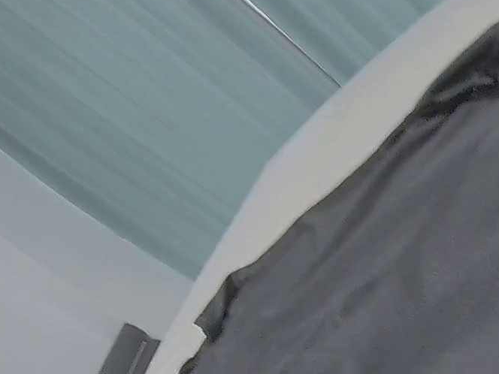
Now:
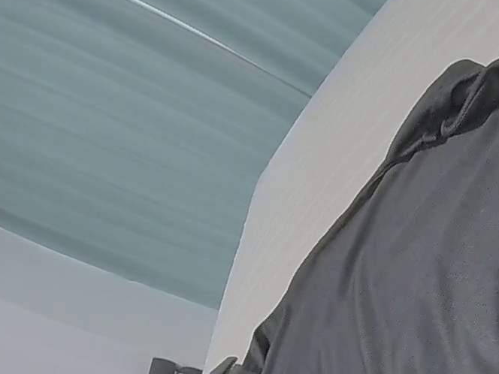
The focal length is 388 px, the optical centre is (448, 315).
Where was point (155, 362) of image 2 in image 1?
[126, 328]
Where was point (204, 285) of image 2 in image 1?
[191, 256]
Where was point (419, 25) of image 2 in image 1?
[478, 9]
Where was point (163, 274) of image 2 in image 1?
[154, 239]
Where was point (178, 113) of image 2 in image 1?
[204, 76]
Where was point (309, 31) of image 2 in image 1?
[355, 20]
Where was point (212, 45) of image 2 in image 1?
[254, 12]
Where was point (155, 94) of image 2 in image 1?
[186, 50]
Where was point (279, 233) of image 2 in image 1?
[271, 209]
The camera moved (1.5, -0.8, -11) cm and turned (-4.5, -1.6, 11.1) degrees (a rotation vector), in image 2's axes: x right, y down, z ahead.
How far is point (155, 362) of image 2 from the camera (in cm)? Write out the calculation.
In image 1: (126, 328)
Lens distortion: too large to triangulate
Depth ≈ 200.0 cm
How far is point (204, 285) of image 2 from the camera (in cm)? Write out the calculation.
In image 1: (191, 256)
Lens distortion: too large to triangulate
Depth ≈ 226.7 cm
